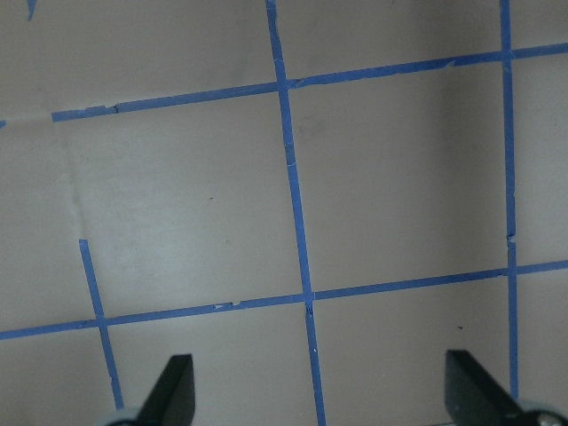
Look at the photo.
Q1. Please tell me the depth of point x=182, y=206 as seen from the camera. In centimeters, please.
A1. About 46.3 centimeters.

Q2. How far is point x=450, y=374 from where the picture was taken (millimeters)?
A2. Maybe 140 millimeters.

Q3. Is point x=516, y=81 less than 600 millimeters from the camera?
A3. Yes.

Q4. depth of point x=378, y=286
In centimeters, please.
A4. Point x=378, y=286 sits about 48.3 centimeters away.

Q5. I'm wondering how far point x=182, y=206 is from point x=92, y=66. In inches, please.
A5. Estimated: 6.8 inches.

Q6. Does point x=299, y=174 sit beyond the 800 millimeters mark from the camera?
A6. No.

